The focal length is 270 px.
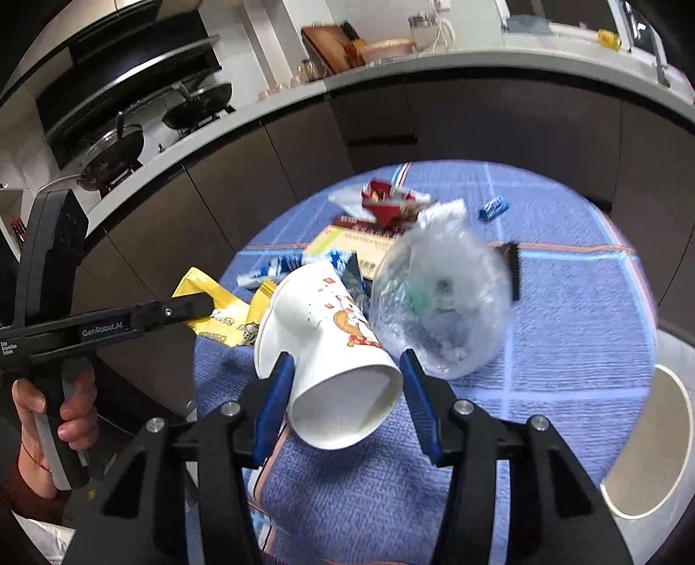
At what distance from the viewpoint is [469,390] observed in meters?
0.166

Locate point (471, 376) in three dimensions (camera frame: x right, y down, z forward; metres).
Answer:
(0.090, 0.064, 0.173)

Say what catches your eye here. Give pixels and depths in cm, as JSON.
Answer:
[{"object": "red wrapper", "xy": [391, 204], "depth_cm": 24.9}, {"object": "small blue wrapper", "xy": [493, 209], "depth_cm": 28.4}, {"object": "tilted white printed paper cup", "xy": [330, 348], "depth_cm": 10.5}, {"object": "round table", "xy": [565, 304], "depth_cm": 17.9}]

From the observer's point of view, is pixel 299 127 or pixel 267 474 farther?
pixel 299 127

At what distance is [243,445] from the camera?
0.201ft

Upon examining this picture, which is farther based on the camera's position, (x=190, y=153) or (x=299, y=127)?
(x=299, y=127)

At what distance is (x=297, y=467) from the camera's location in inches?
6.17

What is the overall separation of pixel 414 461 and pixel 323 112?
1.130 meters

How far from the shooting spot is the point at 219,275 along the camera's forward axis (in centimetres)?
83.2

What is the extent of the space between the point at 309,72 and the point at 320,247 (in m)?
1.291

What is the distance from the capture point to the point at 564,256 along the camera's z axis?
0.213m

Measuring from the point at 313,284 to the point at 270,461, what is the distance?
0.140 metres

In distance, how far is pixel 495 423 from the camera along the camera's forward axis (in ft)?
0.210

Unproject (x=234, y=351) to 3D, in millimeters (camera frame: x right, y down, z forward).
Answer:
(-120, 66, 259)

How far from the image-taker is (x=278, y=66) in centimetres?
108.0

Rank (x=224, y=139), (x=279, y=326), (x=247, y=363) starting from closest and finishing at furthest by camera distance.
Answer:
(x=279, y=326), (x=247, y=363), (x=224, y=139)

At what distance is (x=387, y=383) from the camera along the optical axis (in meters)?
0.110

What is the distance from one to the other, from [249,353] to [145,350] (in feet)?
2.531
